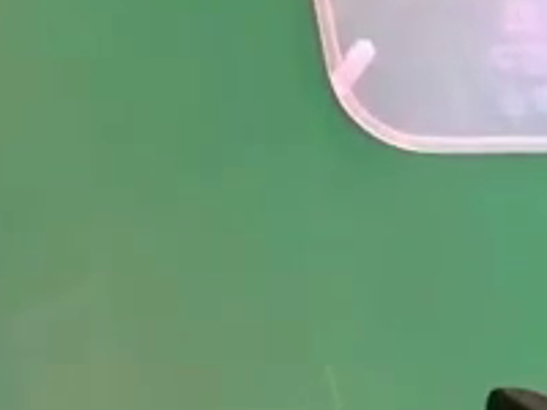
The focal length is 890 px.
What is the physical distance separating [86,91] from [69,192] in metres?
0.029

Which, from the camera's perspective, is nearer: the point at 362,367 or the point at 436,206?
the point at 362,367

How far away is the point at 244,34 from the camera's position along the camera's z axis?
249mm

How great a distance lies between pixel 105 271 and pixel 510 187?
0.375 ft

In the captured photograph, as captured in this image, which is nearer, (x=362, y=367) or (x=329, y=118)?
(x=362, y=367)

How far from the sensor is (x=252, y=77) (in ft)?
0.803

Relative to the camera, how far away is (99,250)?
21.1cm

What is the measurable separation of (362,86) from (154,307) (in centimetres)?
8.1

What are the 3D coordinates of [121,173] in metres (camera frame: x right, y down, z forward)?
(-0.038, -0.008, 0.221)

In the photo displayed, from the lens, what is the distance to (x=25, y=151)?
8.46 inches

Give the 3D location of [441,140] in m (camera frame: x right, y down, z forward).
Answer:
(0.043, -0.017, 0.253)

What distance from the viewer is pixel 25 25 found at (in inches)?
9.01

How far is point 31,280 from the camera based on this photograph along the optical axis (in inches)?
7.96

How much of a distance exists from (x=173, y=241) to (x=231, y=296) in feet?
0.064

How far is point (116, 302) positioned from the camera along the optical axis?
207 mm

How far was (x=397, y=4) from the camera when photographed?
212 millimetres

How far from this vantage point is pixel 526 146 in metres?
0.262

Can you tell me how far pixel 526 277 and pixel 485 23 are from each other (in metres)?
0.079

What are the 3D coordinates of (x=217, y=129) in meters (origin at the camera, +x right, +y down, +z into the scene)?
(-0.016, -0.019, 0.235)

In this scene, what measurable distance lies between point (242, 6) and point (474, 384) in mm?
117
